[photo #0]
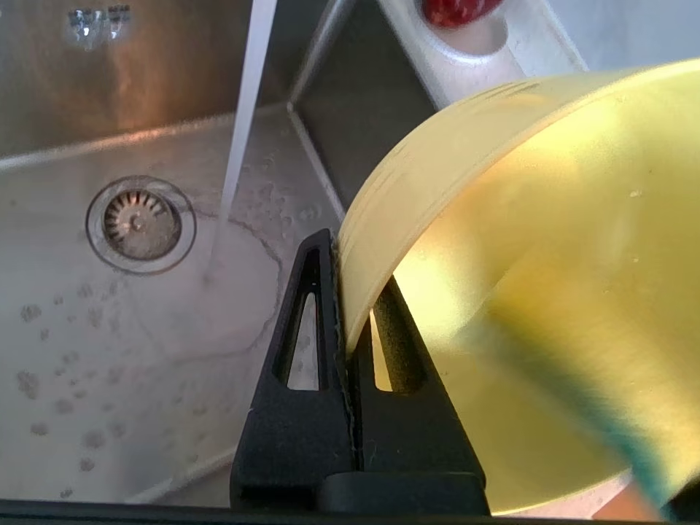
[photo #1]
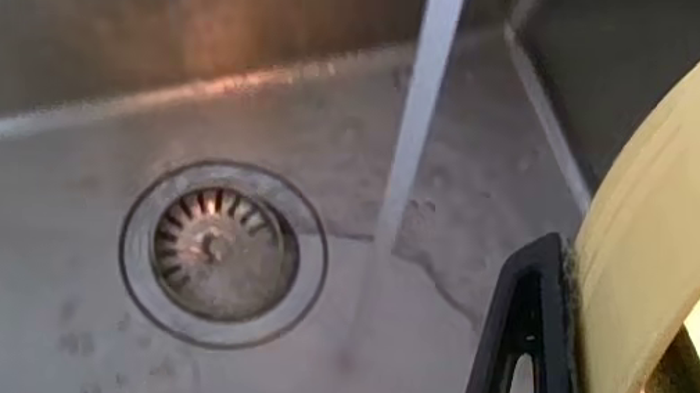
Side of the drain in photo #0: left.
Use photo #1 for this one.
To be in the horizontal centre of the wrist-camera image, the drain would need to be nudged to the right.
